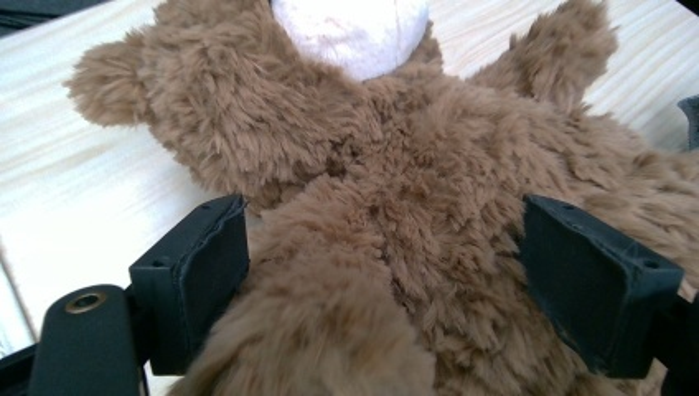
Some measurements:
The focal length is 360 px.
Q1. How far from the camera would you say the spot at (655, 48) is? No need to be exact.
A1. about 29 centimetres

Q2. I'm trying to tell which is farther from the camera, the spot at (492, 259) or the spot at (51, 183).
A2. the spot at (51, 183)

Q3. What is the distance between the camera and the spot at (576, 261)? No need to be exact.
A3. about 8 centimetres

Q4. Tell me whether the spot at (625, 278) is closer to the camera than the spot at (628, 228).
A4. yes

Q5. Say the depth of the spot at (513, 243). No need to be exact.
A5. about 10 centimetres

